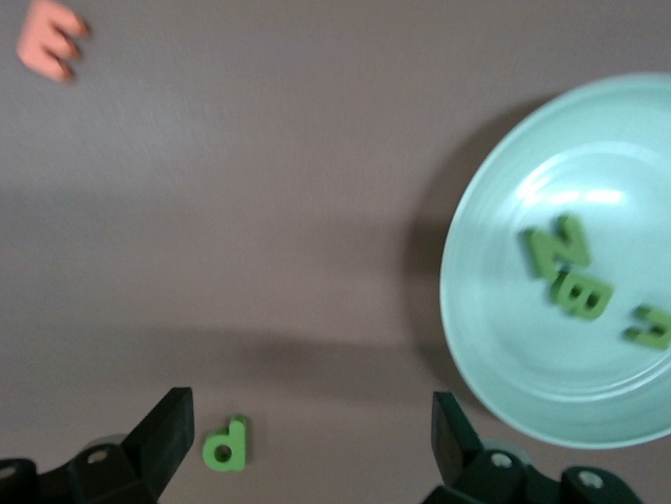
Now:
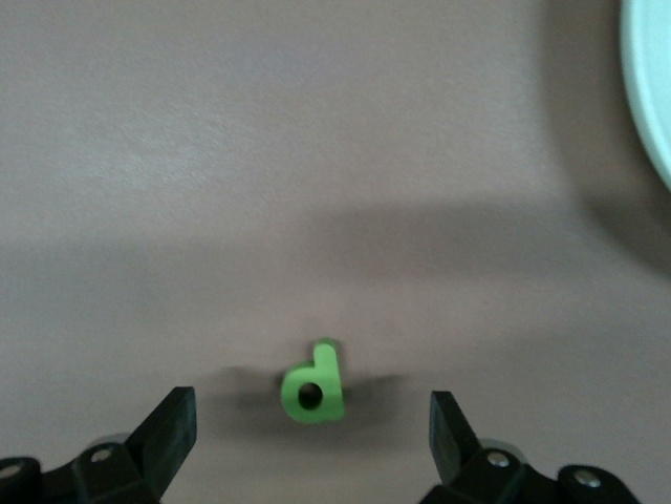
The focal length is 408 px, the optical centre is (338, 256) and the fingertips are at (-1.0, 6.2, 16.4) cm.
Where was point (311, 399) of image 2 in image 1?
[223, 456]
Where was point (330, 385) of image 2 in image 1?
[238, 448]
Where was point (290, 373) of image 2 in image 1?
[211, 437]
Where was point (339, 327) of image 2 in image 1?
[250, 408]
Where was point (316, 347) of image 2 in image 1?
[231, 421]
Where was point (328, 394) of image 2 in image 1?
[235, 453]
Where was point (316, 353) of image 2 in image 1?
[231, 426]
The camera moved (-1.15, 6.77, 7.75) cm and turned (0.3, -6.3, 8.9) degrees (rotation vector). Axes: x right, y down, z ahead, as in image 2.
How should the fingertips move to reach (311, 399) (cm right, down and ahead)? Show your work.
In image 1: (223, 456)
Lens distortion: small
Corrected for the turn = (223, 456) rotated by (-0.3, 6.3, -8.9) degrees = (301, 466)
Shift in y = 466 - 399 = 67 px
Pixels from centre = 466 - 256 = 210 px
Depth = (focal length * move down - pixels from centre * move ahead) / shift = (408 * 6.77 - 210 * 7.75) / 67 = (2762.16 - 1627.5) / 67 = 1134.66 / 67 = 16.9 cm
Right of the camera = (x - centre x) * depth / focal length = (311 - 338) * 16.9 / 408 = -1.1 cm
Down from the camera = (y - centre y) * depth / focal length = (399 - 256) * 16.9 / 408 = 5.9 cm
Offset = (right, down, depth) - fingertips = (-1.1, 5.9, 16.9) - (-1.0, 6.2, 16.4) = (-0.1, -0.3, 0.5) cm
Between the fingers? yes
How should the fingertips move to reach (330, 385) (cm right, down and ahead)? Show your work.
In image 1: (238, 448)
Lens distortion: small
Corrected for the turn = (238, 448) rotated by (-0.3, 6.3, -8.9) degrees = (314, 457)
Shift in y = 457 - 385 = 72 px
Pixels from centre = 457 - 256 = 201 px
Depth = (focal length * move down - pixels from centre * move ahead) / shift = (408 * 6.77 - 201 * 7.75) / 72 = (2762.16 - 1557.75) / 72 = 1204.41 / 72 = 16.7 cm
Right of the camera = (x - centre x) * depth / focal length = (330 - 338) * 16.7 / 408 = -0.3 cm
Down from the camera = (y - centre y) * depth / focal length = (385 - 256) * 16.7 / 408 = 5.3 cm
Offset = (right, down, depth) - fingertips = (-0.3, 5.3, 16.7) - (-1.0, 6.2, 16.4) = (0.7, -0.9, 0.3) cm
Between the fingers? yes
